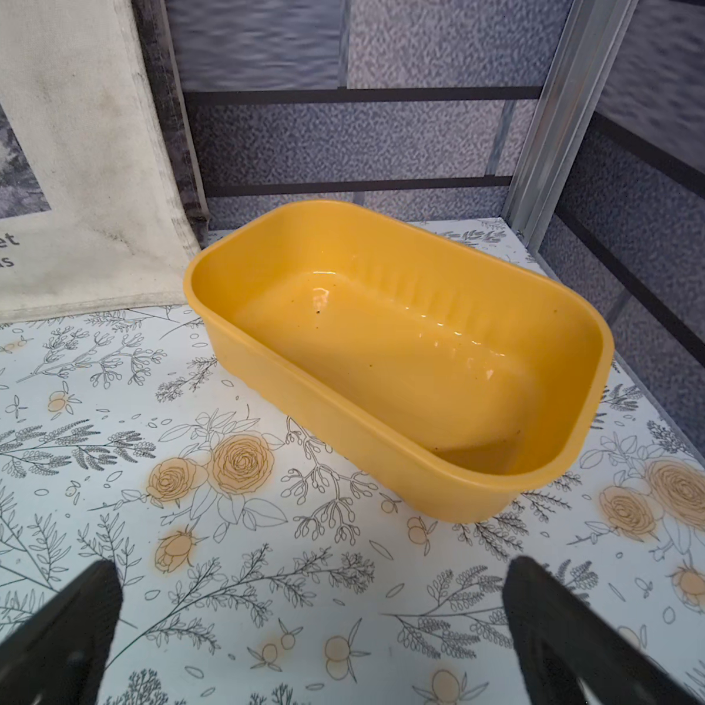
Question: How much does the wrist need to advance for the fingertips to be even with the tub located at (348, 445)? Round it.
Answer: 12 cm.

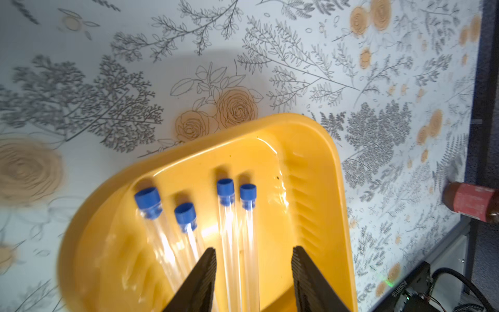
Question: How much does the wrist need to advance for the fingertips to be even with the test tubes located at (225, 216)? Round it.
Answer: 6 cm.

